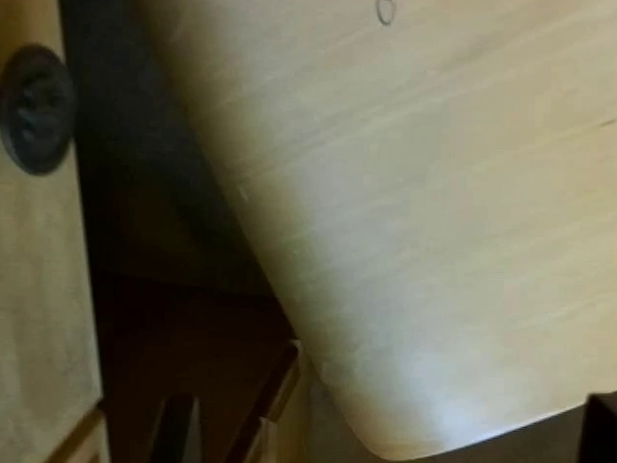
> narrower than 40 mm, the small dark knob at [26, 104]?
yes
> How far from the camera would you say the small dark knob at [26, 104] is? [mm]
about 174 mm
